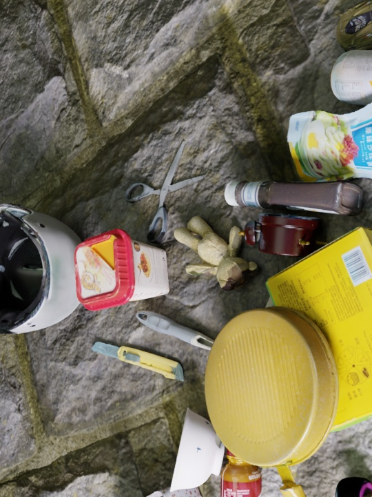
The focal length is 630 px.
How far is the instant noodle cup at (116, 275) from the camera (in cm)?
100.8
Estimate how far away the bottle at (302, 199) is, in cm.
85.9
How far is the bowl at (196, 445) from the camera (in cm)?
90.9
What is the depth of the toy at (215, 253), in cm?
94.9
